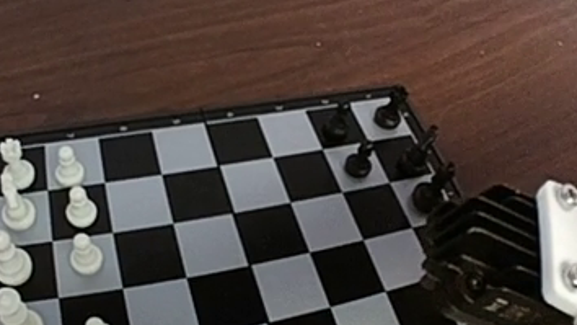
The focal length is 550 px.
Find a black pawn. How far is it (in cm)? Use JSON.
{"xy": [422, 196], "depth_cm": 29.6}
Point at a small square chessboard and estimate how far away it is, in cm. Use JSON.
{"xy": [256, 281], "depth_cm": 26.2}
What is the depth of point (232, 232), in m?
0.279
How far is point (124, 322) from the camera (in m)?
0.241
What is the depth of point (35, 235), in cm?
26.4
